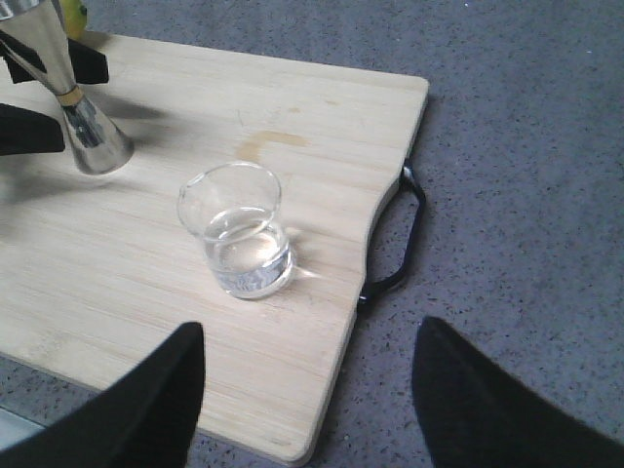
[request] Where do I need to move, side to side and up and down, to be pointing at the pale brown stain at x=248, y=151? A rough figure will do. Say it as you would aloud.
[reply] four centimetres left, then zero centimetres up
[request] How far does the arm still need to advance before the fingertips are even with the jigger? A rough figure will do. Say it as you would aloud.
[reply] eighteen centimetres
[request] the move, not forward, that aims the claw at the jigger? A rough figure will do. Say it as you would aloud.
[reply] fifteen centimetres left, then seven centimetres up
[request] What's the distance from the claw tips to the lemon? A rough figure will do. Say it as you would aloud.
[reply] forty centimetres
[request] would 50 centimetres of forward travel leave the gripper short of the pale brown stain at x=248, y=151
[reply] no
